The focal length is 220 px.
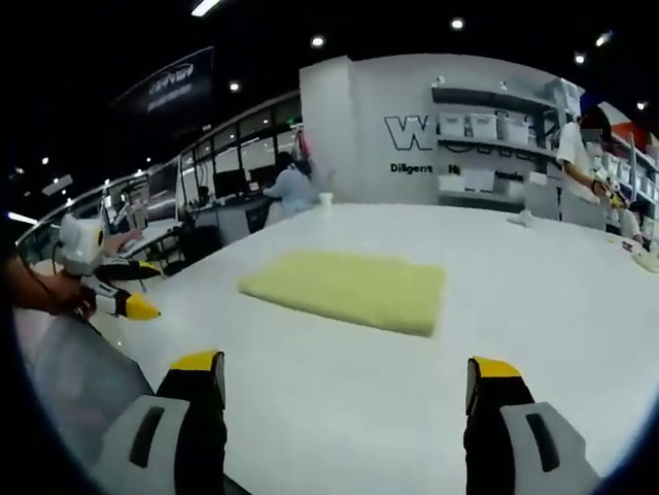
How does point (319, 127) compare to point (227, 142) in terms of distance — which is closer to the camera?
point (319, 127)

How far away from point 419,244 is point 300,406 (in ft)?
1.584

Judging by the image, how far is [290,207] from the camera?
7.168 feet

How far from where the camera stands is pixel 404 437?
0.139m

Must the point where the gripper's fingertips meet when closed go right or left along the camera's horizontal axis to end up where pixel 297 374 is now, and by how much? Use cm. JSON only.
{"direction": "left", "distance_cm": 6.3}

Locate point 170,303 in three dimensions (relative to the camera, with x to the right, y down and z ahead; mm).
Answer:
(-389, 104, 373)

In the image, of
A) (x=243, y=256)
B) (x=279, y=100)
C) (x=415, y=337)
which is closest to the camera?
(x=415, y=337)

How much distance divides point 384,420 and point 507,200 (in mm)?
2310

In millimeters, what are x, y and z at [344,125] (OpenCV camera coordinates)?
(27, -1621, 2315)

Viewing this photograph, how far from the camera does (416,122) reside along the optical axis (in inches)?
86.11

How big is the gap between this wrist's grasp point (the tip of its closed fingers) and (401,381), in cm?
12.0

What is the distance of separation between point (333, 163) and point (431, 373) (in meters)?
2.705

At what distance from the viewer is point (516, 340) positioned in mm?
209

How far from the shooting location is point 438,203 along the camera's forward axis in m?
2.430

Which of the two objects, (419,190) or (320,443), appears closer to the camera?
(320,443)

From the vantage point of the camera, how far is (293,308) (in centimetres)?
35.1

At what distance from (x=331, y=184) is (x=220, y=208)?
1.393 m

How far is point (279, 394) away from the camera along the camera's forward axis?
0.196 metres

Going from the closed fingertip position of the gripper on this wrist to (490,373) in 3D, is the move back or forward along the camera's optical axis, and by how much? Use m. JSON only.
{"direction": "back", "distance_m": 0.056}

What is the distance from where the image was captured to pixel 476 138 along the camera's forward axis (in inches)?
59.43

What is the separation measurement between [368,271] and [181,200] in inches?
254.79

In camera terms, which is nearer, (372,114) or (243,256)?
(243,256)

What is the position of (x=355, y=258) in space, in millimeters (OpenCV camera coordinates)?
(31, 1, 504)

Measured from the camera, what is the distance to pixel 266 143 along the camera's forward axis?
3551mm

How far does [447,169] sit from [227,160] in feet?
14.364

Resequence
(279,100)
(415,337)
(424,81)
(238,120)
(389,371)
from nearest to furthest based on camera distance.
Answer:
(389,371) → (415,337) → (424,81) → (279,100) → (238,120)

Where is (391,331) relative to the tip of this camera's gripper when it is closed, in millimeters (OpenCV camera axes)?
(56, 45, 152)
